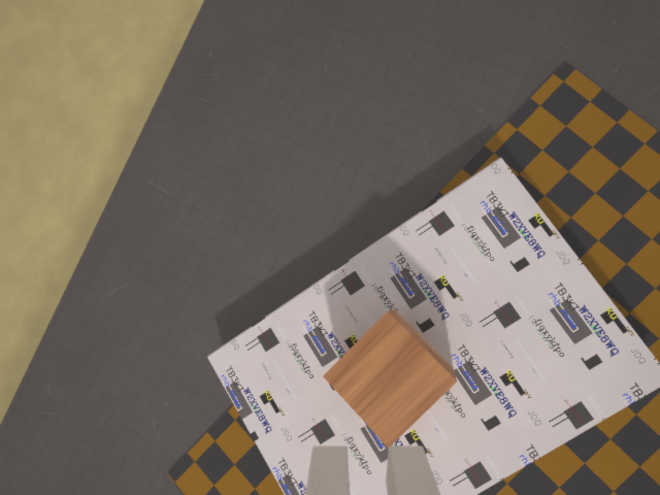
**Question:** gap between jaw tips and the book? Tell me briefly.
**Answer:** About 21.0 cm straight-line.

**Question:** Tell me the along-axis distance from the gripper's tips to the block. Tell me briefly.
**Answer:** Around 12.9 cm forward.

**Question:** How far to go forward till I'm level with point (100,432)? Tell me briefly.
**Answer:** Around 20.8 cm forward.

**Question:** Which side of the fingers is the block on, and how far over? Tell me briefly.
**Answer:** From here, 2.6 cm to the right.

